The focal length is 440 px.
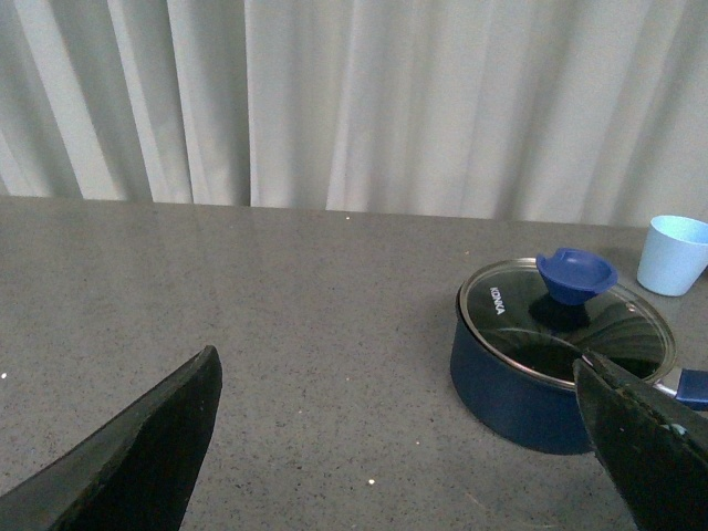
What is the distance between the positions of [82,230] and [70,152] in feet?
0.454

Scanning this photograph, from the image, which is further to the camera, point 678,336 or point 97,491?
point 678,336

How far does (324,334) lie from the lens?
47.7cm

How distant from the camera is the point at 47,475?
0.063 m

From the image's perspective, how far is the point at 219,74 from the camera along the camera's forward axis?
639mm

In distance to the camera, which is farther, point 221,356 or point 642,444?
point 221,356

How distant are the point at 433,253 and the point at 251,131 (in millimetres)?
327

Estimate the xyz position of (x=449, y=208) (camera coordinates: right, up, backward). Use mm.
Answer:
(160, 105, -731)

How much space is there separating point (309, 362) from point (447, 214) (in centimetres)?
40.4

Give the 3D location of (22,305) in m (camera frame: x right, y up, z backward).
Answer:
(-0.391, -0.040, -0.518)

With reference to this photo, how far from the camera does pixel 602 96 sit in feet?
2.015

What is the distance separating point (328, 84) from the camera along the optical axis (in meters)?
0.647

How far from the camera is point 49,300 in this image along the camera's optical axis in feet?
1.729

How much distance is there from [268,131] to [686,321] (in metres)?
0.609

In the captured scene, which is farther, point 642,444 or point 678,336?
point 678,336

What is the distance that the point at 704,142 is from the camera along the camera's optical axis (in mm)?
647

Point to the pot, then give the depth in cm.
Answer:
(520, 382), 32.4 cm

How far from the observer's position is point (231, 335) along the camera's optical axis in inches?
18.68
